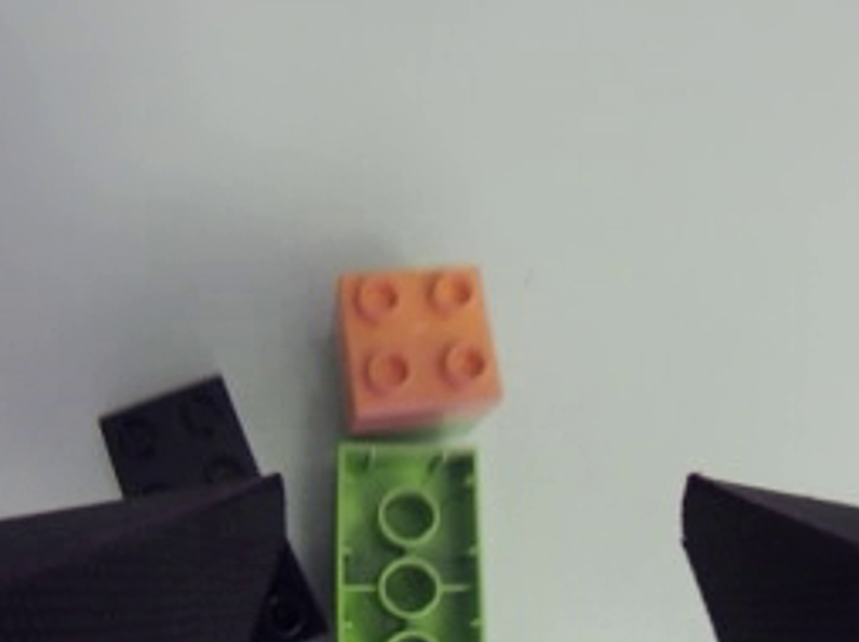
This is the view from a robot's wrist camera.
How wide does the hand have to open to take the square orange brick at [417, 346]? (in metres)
I'd put it at 0.032 m.

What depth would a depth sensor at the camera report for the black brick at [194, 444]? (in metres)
It's roughly 0.159 m from the lens.

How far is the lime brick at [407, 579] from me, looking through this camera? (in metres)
Depth: 0.158 m.

